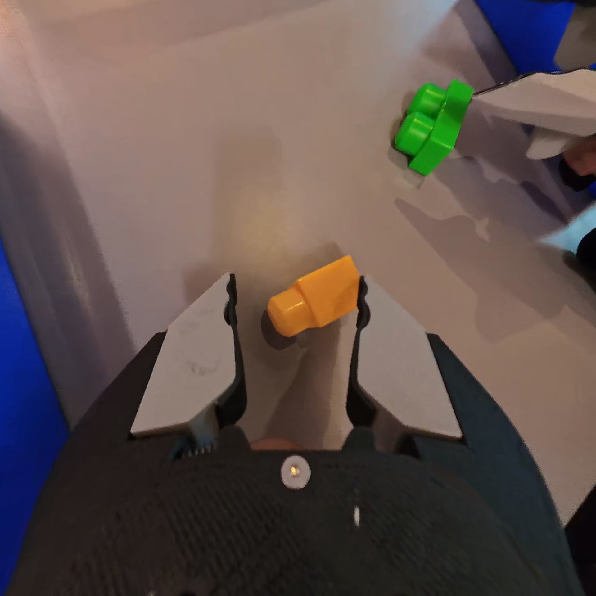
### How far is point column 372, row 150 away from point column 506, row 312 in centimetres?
18.1

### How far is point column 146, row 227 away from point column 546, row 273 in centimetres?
34.0

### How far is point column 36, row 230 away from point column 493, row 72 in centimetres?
41.4

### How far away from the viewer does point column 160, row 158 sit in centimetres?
16.5

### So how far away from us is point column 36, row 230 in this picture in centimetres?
14.4

